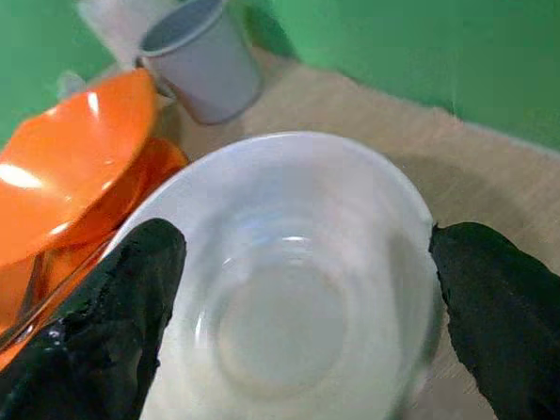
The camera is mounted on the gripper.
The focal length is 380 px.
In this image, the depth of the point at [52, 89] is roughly 475mm.
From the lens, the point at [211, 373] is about 177mm away.
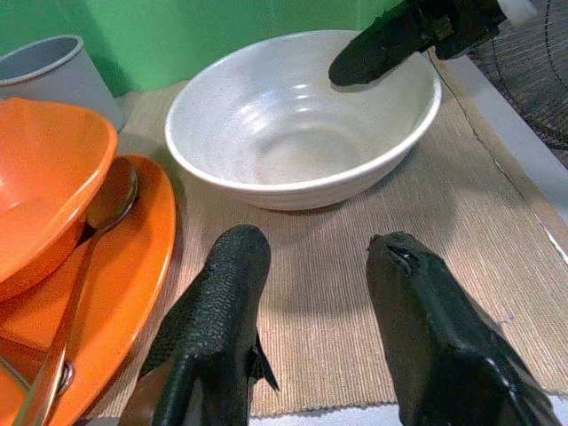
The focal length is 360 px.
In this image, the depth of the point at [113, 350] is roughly 172mm.
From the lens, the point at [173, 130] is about 211mm away.
